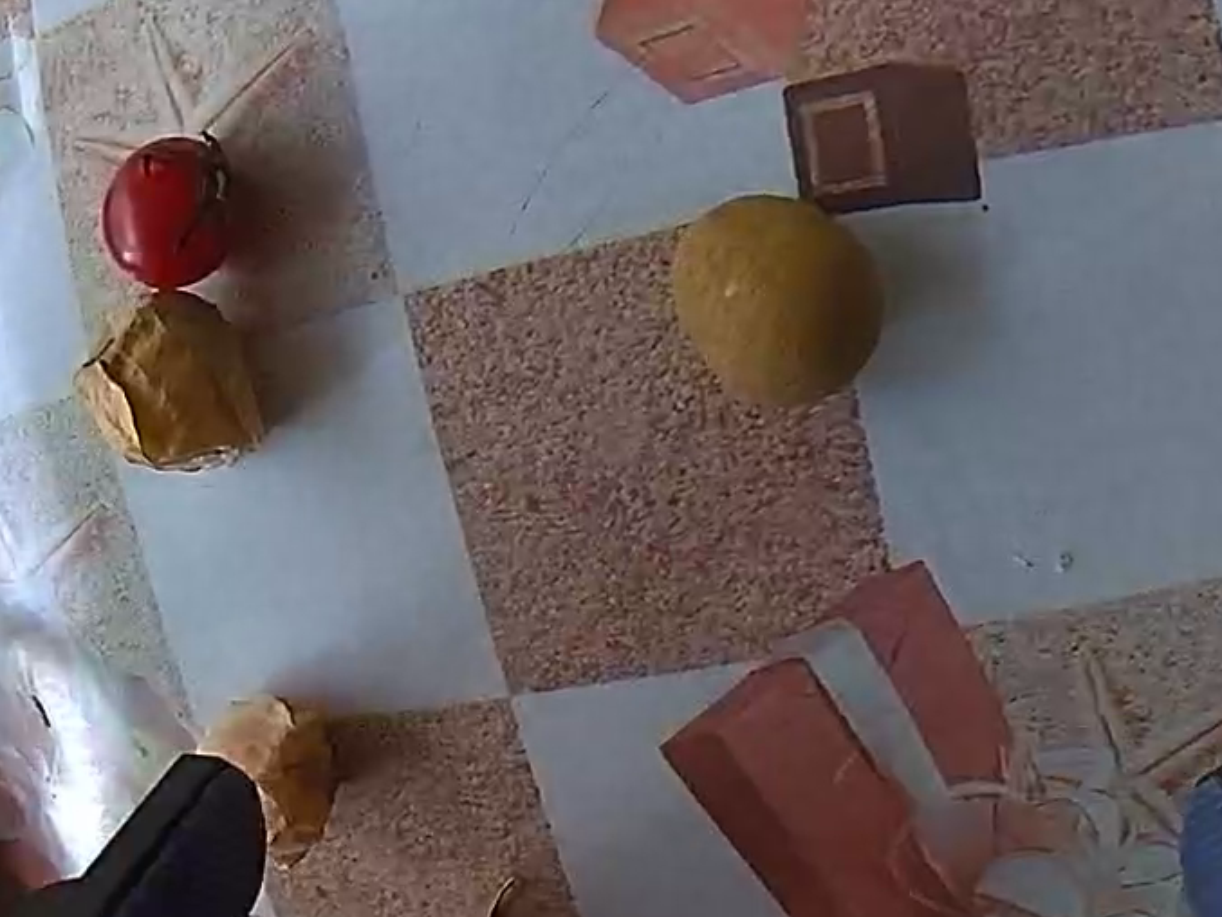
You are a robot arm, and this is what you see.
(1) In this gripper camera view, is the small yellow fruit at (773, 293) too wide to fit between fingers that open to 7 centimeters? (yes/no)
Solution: no
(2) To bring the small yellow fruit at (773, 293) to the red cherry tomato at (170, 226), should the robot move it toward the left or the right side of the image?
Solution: left
